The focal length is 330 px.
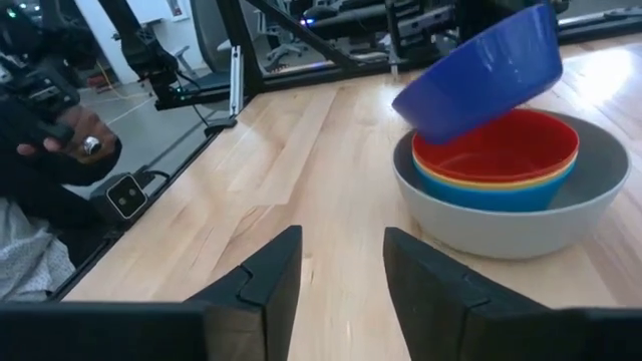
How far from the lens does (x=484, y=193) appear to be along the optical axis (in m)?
0.221

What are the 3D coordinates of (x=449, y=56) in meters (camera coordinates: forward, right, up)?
(0.193, 0.079, 0.075)

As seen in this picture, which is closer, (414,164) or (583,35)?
(414,164)

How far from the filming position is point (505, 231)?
0.209 m

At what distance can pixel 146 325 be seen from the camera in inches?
1.34

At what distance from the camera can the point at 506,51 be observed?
18.3cm

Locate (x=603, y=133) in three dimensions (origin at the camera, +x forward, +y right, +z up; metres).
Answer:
(0.236, 0.209, 0.036)

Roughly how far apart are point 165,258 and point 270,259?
0.950 feet

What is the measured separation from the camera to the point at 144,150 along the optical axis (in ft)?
8.118

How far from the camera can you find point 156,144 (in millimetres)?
2524

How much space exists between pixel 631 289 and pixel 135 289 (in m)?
0.373

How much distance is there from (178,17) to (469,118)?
4330mm

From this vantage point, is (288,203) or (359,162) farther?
(359,162)

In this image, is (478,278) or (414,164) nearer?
(478,278)

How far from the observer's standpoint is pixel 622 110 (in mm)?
356

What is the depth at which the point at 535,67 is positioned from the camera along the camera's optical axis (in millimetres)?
187

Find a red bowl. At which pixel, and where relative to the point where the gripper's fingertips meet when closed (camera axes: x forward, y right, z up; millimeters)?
(503, 150), offset (180, 155, 47)

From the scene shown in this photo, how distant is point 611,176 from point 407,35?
0.197 meters
